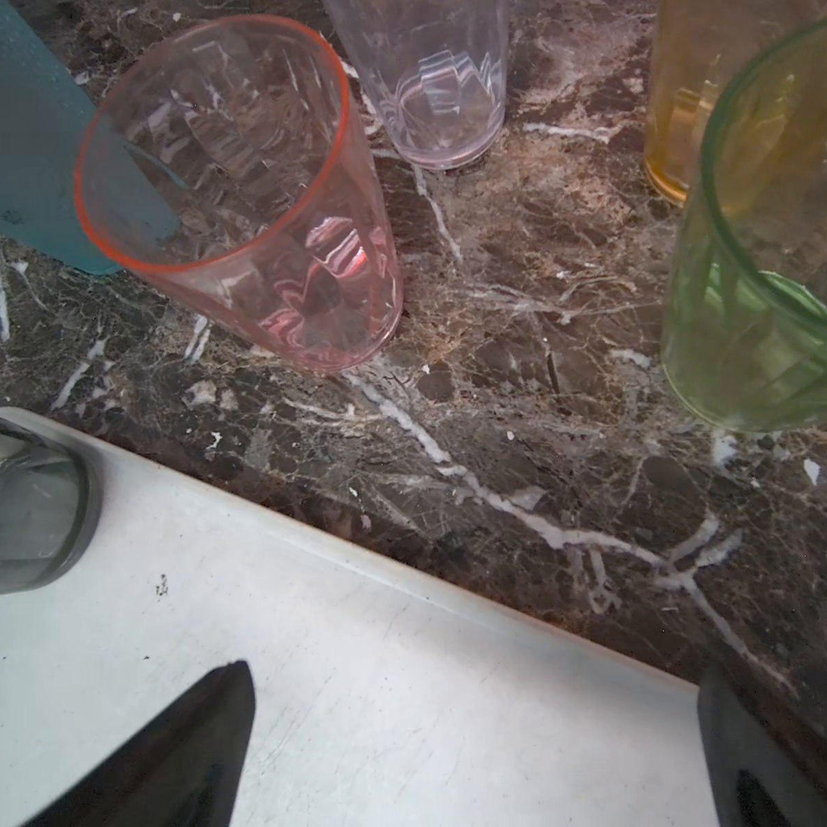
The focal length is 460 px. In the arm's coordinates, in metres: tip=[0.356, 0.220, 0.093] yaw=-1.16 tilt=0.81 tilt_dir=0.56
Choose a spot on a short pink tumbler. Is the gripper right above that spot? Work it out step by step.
Short pink tumbler: pixel (264, 239)
Spot straight below the gripper: (501, 653)
Gap right in the image ~ -0.048 m
Gap up in the image ~ 0.097 m
Image right, in the arm's axes = (cos(yaw), sin(yaw)) = (cos(-1.16), sin(-1.16)) = (0.399, -0.917)
Image up, in the arm's axes = (-sin(yaw), cos(yaw)) = (0.917, 0.399)
Move = gap right * image right + gap up * image up = -0.048 * (0.399, -0.917) + 0.097 * (0.917, 0.399) = (0.070, 0.083) m
New position = tip + move = (0.356, 0.220) + (0.070, 0.083) = (0.426, 0.303) m
Distance to move = sqrt(0.070**2 + 0.083**2) = 0.109 m
Lined up (within 0.02 m)? 0.109 >= 0.02, so no
